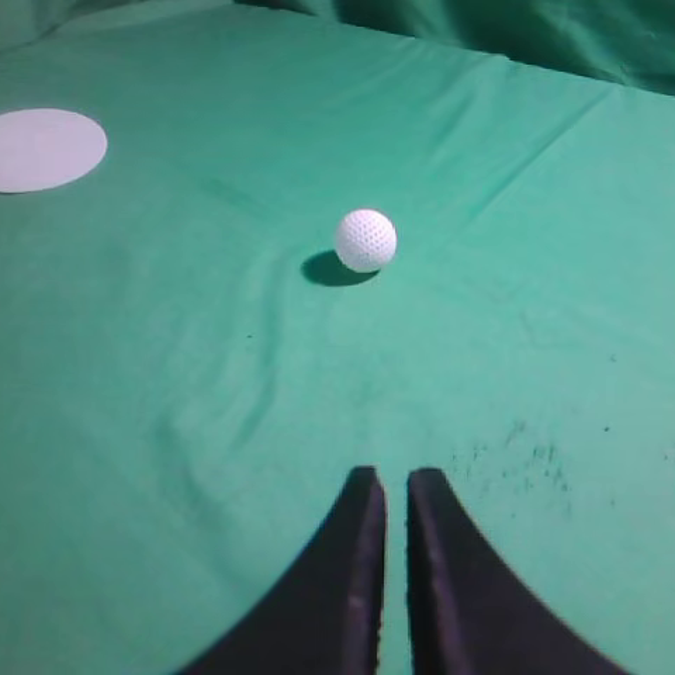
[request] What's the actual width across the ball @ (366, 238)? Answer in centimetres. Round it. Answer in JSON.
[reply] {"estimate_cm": 4}
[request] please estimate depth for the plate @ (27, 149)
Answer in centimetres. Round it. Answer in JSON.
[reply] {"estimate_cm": 57}
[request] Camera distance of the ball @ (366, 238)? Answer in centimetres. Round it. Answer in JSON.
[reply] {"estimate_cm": 43}
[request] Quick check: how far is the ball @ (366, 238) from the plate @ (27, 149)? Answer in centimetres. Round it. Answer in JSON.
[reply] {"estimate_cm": 33}
